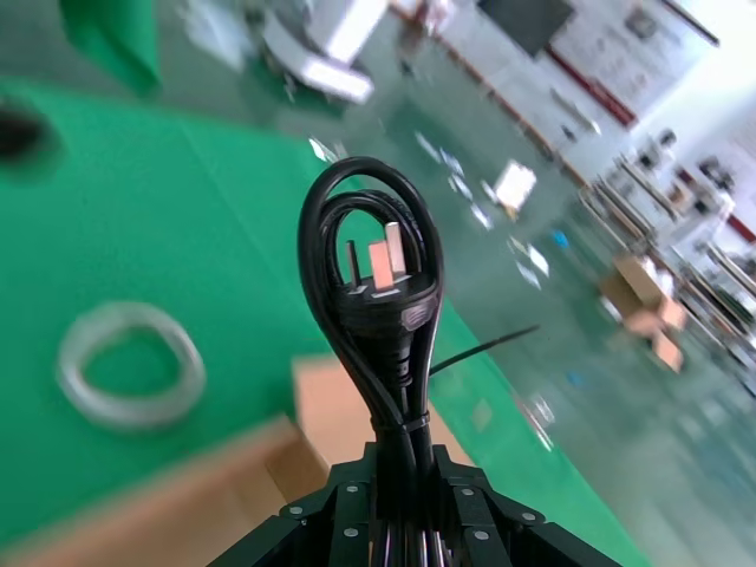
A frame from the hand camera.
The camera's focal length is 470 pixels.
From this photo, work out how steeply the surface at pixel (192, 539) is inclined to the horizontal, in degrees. 1 deg
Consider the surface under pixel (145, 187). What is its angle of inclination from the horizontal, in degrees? 0 deg
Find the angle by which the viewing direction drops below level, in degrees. 32 deg
